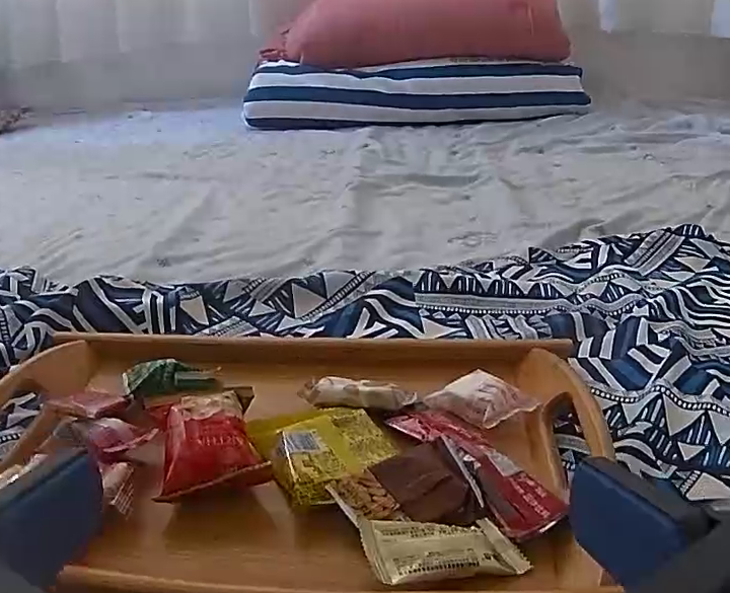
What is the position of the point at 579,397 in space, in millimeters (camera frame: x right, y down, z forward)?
(122, 58, 417)

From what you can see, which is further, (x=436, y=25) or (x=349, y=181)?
(x=436, y=25)

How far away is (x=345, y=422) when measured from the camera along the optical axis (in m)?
0.433

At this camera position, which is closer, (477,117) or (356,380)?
(356,380)

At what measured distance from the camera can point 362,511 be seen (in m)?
0.361

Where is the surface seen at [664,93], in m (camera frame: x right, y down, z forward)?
(0.705, -0.470, 1.635)

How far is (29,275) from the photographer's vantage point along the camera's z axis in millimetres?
690

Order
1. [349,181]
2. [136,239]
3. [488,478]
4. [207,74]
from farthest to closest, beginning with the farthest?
1. [207,74]
2. [349,181]
3. [136,239]
4. [488,478]

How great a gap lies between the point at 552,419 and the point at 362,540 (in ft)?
0.481

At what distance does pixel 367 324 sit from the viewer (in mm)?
592

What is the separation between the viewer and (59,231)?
862 mm

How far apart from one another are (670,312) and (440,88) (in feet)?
2.792

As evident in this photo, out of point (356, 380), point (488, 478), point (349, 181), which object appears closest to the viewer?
point (488, 478)

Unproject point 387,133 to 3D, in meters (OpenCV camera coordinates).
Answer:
(0.040, -0.282, 1.292)

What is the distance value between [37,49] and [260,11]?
581 millimetres

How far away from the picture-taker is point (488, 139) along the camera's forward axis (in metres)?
1.211

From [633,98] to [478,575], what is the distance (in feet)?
4.784

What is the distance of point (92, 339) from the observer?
1.744 ft

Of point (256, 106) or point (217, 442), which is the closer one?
point (217, 442)

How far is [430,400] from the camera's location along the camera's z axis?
46.1cm

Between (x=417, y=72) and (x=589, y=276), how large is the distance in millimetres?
781

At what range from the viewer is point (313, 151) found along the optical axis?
1179mm

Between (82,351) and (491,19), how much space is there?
1078 mm
